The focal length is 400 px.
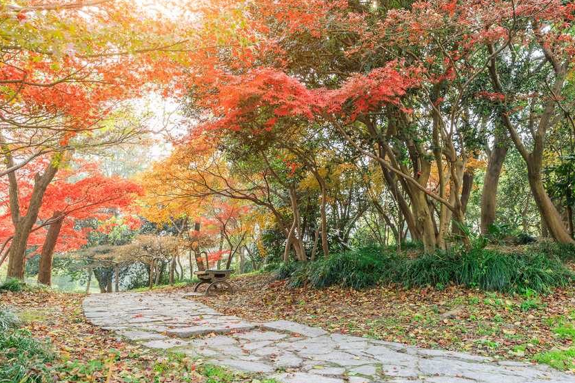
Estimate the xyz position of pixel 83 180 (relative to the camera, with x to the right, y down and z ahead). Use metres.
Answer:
(-5.55, -0.32, 11.20)

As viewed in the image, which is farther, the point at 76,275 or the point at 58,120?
the point at 76,275

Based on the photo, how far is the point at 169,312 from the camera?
625cm

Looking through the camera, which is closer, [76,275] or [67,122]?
[67,122]

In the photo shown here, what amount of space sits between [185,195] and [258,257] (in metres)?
7.53

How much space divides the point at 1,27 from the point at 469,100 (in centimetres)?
697

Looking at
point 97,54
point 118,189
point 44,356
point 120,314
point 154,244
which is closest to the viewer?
point 44,356

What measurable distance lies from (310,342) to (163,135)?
7.61 m

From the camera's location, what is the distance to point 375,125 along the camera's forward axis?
796 cm

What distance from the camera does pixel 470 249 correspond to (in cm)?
657

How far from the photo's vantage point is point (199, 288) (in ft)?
33.9

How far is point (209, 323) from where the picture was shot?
5213 mm

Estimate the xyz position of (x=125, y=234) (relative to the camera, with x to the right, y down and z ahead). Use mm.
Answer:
(-8174, 2171, 20743)

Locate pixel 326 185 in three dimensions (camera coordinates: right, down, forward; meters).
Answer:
(0.98, -0.15, 9.90)

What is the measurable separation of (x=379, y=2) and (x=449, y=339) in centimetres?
556

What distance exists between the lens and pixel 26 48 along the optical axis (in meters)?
3.28

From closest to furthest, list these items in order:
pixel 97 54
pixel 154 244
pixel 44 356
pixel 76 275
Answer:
pixel 44 356, pixel 97 54, pixel 154 244, pixel 76 275

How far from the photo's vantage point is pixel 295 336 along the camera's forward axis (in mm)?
4632

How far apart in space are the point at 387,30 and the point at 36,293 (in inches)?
341

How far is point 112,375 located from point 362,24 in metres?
5.50

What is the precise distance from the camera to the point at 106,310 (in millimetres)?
6305

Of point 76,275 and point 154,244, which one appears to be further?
point 76,275

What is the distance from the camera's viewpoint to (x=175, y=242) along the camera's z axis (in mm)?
14900
